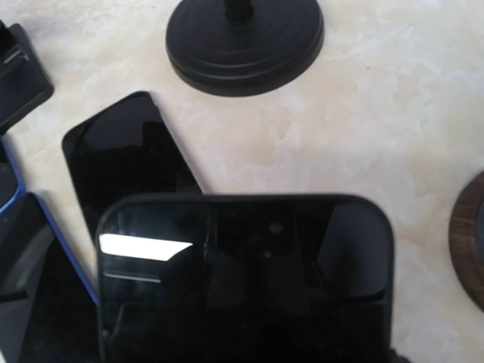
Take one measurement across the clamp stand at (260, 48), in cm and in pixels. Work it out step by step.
Real size ≈ 10.5 cm
Edges: (167, 48), (320, 48)
Size in pixels = 320 - 167 = 153 px
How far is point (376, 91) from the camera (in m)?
0.23
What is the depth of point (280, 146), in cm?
22.4
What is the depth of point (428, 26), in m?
0.24
